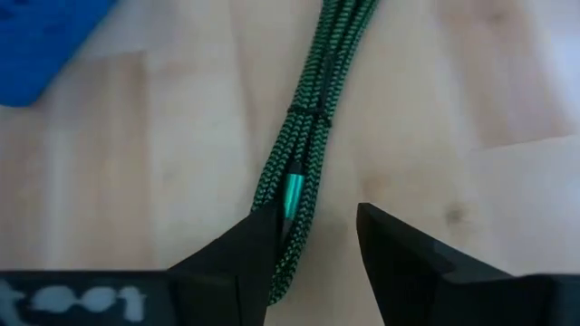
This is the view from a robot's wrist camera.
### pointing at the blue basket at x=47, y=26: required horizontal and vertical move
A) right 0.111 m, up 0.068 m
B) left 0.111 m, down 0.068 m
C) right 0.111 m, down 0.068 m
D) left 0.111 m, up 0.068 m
D)

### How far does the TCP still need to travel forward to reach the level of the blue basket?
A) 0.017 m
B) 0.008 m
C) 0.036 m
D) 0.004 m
C)

